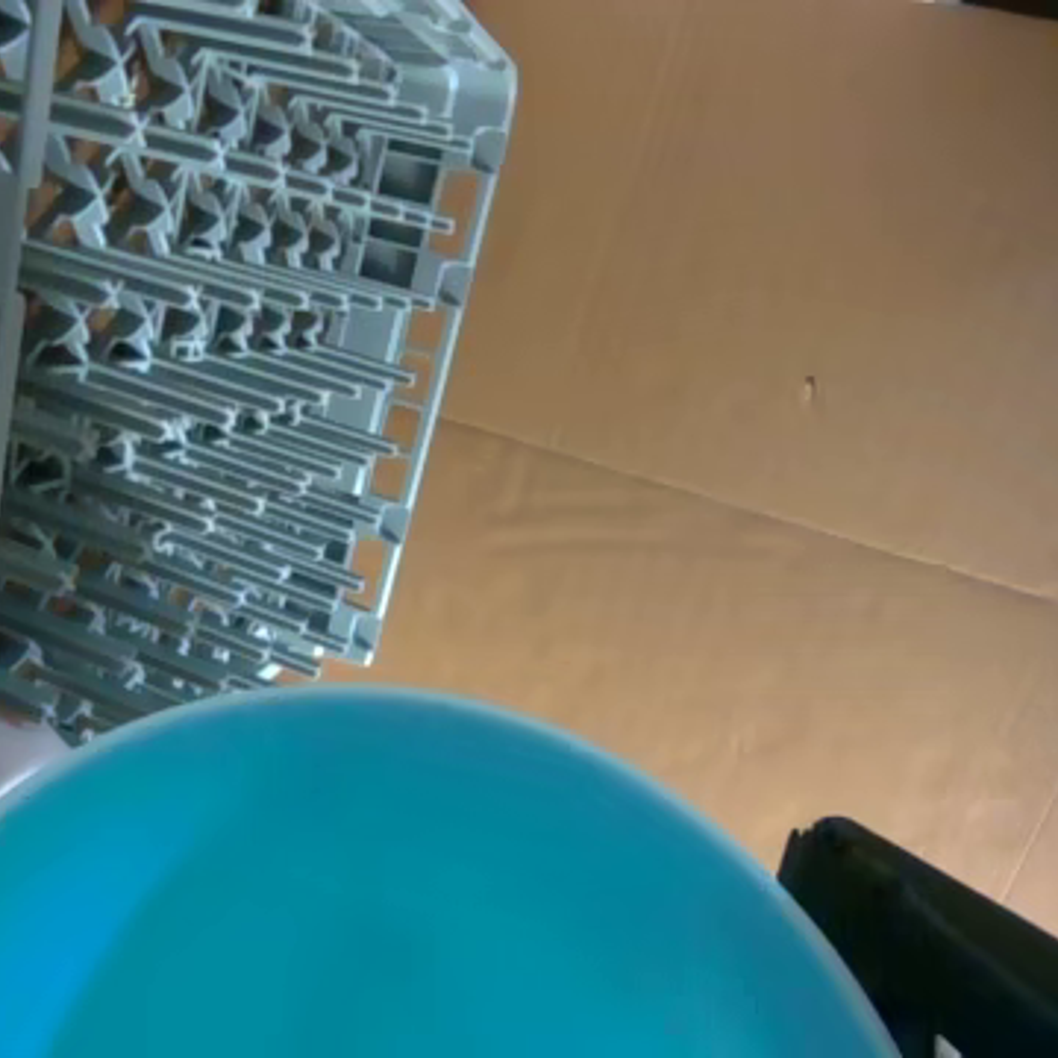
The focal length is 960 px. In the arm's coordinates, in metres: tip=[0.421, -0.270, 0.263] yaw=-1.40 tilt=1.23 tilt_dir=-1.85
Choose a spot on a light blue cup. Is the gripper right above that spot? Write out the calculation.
Light blue cup: at (333, 871)
Spot straight below the gripper: (379, 869)
Error right in the image: about -0.002 m
Error up in the image: about -0.001 m
Image right, in the arm's axes = (cos(yaw), sin(yaw)) = (cos(-1.40), sin(-1.40)) = (0.170, -0.985)
Image up, in the arm's axes = (-sin(yaw), cos(yaw)) = (0.985, 0.170)
Move = error right * image right + error up * image up = -0.002 * (0.170, -0.985) + (-0.001) * (0.985, 0.170) = (-0.001, 0.002) m
Goal = tip + move = (0.421, -0.270) + (-0.001, 0.002) = (0.420, -0.268) m
Distance to move = sqrt((-0.001)^2 + 0.002^2) = 0.002 m
Lined up (within 0.02 m)? 0.002 < 0.02, so yes
